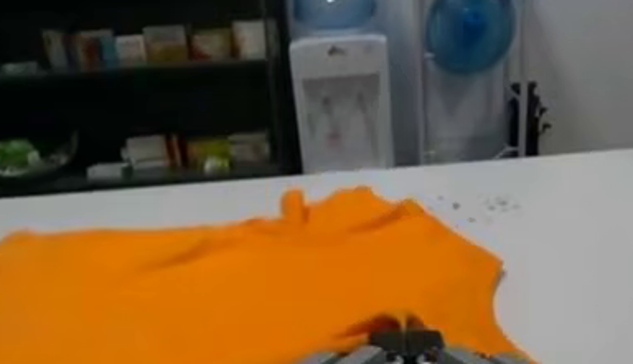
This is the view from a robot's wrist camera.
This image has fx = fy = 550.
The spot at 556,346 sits 14.5 inches from the camera.
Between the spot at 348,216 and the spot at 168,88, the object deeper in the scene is the spot at 168,88.
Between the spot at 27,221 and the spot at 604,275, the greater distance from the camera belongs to the spot at 27,221.
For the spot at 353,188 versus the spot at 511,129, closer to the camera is the spot at 353,188.
